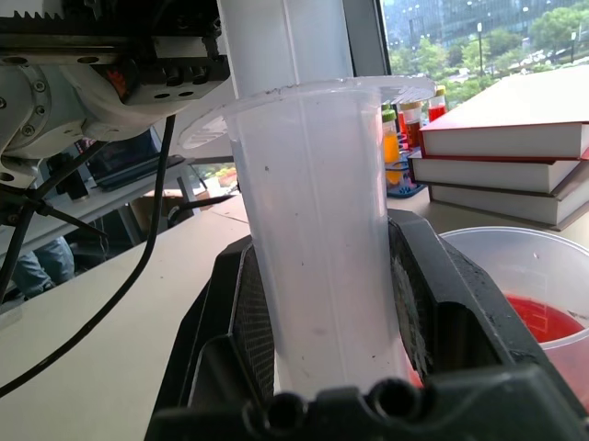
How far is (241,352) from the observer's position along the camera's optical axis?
2.42 inches

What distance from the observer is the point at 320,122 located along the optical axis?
0.07 m

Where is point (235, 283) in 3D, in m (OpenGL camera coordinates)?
(-0.011, -0.013, -0.072)

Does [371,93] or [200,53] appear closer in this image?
[371,93]

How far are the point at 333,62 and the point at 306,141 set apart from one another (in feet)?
0.06

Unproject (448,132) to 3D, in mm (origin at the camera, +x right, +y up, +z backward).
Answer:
(176, 97, -399)

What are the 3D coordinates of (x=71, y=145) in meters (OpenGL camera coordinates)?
(-0.131, 0.045, -0.216)

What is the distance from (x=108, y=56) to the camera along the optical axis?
4.98 inches

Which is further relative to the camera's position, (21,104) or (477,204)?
(477,204)

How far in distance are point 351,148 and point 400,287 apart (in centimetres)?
3.1

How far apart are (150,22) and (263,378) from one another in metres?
0.11

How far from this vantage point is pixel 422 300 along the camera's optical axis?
0.06m

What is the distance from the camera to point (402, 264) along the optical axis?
0.07 m

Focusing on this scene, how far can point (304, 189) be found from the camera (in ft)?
0.24

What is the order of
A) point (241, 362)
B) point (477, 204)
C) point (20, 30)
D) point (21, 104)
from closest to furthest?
point (241, 362)
point (20, 30)
point (21, 104)
point (477, 204)

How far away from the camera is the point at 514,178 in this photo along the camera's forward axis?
369mm

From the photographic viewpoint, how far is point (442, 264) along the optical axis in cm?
6.6

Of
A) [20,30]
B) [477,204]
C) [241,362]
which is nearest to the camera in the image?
[241,362]

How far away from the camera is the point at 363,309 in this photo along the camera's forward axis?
3.14 inches

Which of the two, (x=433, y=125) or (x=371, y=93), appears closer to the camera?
(x=371, y=93)

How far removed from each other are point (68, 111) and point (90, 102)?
0.056 ft

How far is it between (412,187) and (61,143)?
0.45 m
